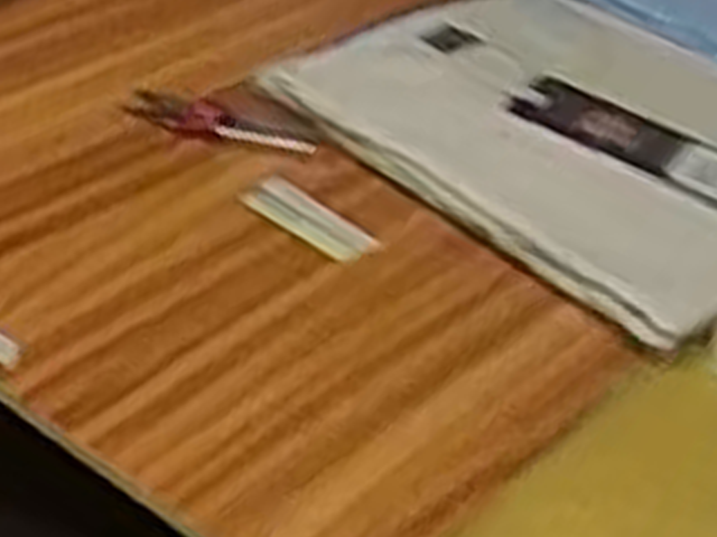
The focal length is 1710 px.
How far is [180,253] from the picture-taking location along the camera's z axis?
760mm

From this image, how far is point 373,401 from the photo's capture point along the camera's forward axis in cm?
67.3

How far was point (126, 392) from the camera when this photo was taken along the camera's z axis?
66.6 centimetres

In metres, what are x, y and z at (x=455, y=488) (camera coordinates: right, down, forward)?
(0.036, 0.083, 0.639)

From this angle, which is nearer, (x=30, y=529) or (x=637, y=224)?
(x=637, y=224)

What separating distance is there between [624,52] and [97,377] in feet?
1.192

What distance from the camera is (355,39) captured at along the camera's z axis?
88.1cm

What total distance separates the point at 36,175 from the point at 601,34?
315mm

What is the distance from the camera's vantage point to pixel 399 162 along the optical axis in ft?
2.607

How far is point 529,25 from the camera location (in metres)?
0.909

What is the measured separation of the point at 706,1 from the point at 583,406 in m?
0.340

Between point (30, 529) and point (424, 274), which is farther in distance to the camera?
point (30, 529)

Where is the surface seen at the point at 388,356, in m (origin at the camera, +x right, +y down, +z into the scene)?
(0.012, 0.036, 0.699)

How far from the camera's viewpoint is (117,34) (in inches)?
36.17

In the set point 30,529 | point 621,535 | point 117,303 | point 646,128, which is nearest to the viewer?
point 621,535

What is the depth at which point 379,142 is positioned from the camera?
80.7cm

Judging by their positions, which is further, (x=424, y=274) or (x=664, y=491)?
(x=424, y=274)

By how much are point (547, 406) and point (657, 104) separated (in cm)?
22.2

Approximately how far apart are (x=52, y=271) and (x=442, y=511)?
0.685 feet

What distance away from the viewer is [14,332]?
0.689 meters

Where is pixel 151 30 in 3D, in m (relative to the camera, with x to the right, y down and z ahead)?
(-0.110, -0.126, 0.915)

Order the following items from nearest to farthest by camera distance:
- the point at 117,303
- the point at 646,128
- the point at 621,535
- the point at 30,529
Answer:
the point at 621,535, the point at 117,303, the point at 646,128, the point at 30,529

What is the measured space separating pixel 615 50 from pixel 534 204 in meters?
0.166
